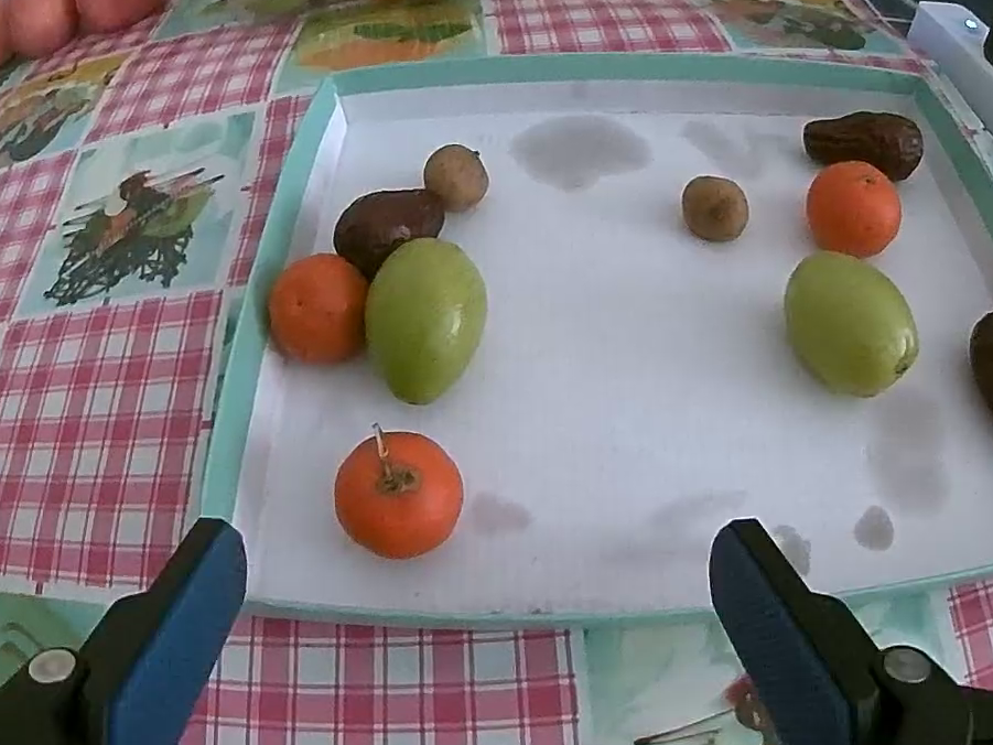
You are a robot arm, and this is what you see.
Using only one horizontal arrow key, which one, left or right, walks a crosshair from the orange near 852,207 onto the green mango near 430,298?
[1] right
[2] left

[2] left

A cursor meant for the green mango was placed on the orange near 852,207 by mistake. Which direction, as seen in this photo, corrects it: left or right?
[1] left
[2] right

[1] left

